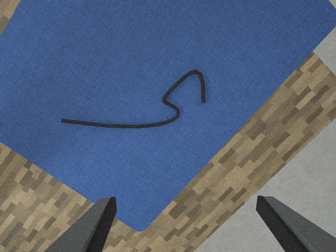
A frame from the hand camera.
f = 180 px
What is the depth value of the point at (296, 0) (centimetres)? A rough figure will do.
About 27cm
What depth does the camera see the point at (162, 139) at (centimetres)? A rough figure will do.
About 31cm
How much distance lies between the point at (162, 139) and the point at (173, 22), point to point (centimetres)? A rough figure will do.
About 18cm
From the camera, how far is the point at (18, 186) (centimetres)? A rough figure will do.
About 33cm
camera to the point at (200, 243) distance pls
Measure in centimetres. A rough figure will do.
About 36cm
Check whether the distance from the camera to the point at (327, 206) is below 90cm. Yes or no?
No
